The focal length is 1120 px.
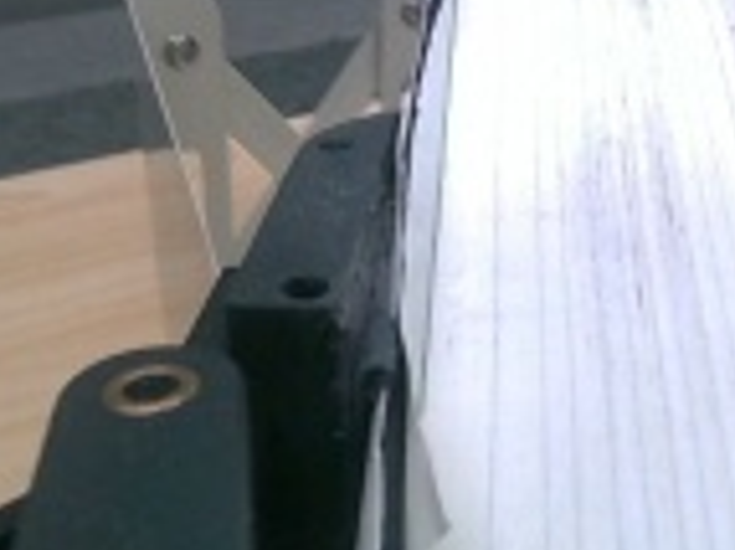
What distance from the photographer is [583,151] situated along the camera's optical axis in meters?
0.117

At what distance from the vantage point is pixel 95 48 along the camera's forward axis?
173.5 centimetres

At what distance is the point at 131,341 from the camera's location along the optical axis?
0.428 m

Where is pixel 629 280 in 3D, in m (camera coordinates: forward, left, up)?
(0.095, -0.023, 0.000)

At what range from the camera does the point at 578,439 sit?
0.085 metres

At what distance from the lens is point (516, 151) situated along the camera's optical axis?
0.386 feet

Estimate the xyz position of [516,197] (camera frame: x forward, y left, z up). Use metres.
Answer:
(0.109, -0.015, 0.008)

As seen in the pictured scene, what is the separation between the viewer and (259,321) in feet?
0.254

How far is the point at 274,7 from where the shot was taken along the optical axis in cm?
182.1

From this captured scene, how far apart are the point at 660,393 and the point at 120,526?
4.3 cm

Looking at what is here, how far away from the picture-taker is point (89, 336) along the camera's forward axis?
430mm

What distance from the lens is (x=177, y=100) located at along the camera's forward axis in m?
0.300

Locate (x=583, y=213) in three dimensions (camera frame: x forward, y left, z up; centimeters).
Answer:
(10.6, -2.1, 0.6)

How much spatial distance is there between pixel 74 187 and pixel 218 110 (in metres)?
0.202

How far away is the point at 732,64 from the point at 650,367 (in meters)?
0.061
